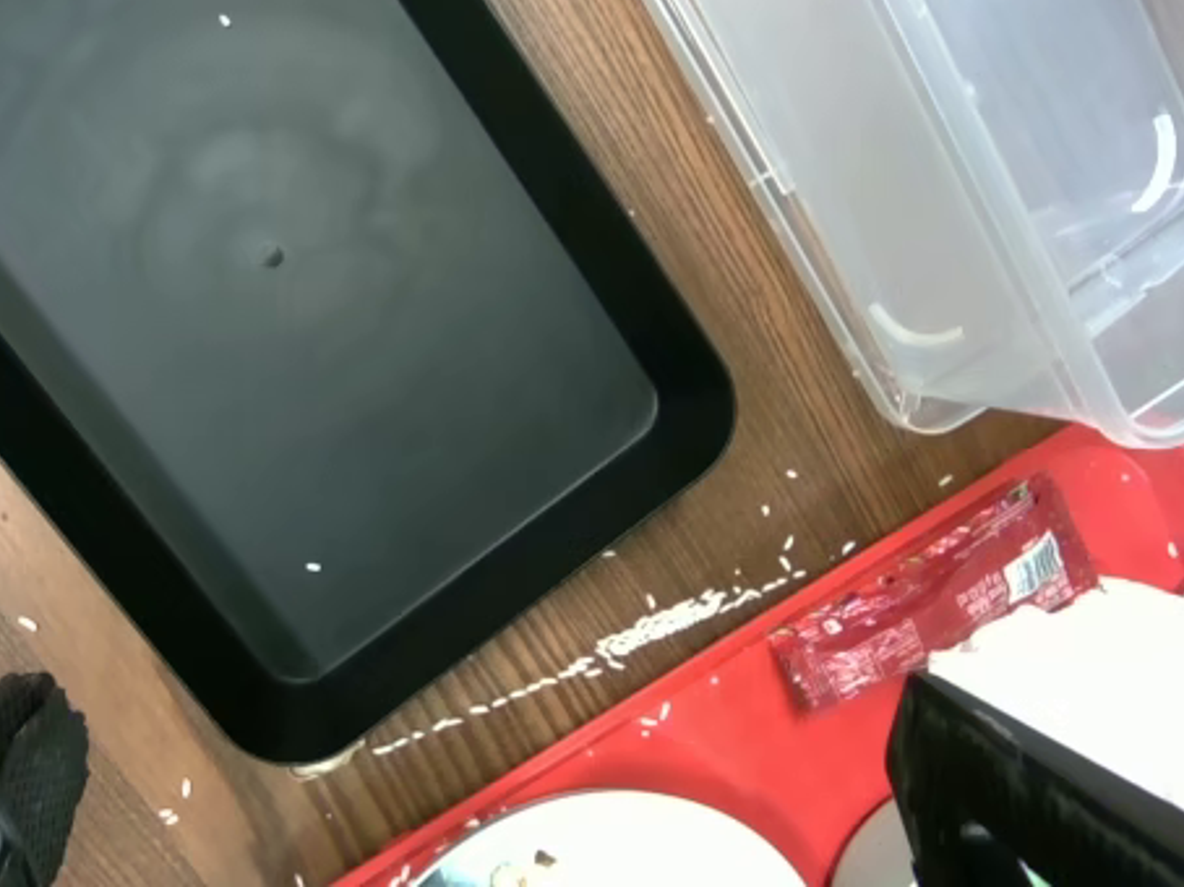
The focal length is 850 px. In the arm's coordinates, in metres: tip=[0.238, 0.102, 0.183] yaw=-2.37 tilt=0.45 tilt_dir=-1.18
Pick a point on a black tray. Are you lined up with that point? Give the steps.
Black tray: at (272, 290)
Going straight down, the gripper lands at: (381, 494)
Gap right in the image: about -0.036 m
Gap up in the image: about 0.067 m
Image right, in the arm's axes = (cos(yaw), sin(yaw)) = (cos(-2.37), sin(-2.37)) = (-0.717, -0.697)
Image up, in the arm's axes = (-sin(yaw), cos(yaw)) = (0.697, -0.717)
Move = gap right * image right + gap up * image up = -0.036 * (-0.717, -0.697) + 0.067 * (0.697, -0.717) = (0.073, -0.023) m
Target = tip + move = (0.238, 0.102) + (0.073, -0.023) = (0.311, 0.079) m
Distance to move = sqrt(0.073^2 + (-0.023)^2) = 0.077 m
Lined up (within 0.02 m)? 0.077 >= 0.02, so no
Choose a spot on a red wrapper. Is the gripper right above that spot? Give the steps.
Red wrapper: at (1002, 559)
Going straight down, the gripper lands at: (381, 494)
Gap right in the image: about 0.234 m
Gap up in the image: about -0.026 m
Image right, in the arm's axes = (cos(yaw), sin(yaw)) = (cos(-2.37), sin(-2.37)) = (-0.717, -0.697)
Image up, in the arm's axes = (-sin(yaw), cos(yaw)) = (0.697, -0.717)
Move = gap right * image right + gap up * image up = 0.234 * (-0.717, -0.697) + (-0.026) * (0.697, -0.717) = (-0.186, -0.144) m
Target = tip + move = (0.238, 0.102) + (-0.186, -0.144) = (0.052, -0.042) m
Distance to move = sqrt((-0.186)^2 + (-0.144)^2) = 0.235 m
Lined up (within 0.02 m)? 0.235 >= 0.02, so no
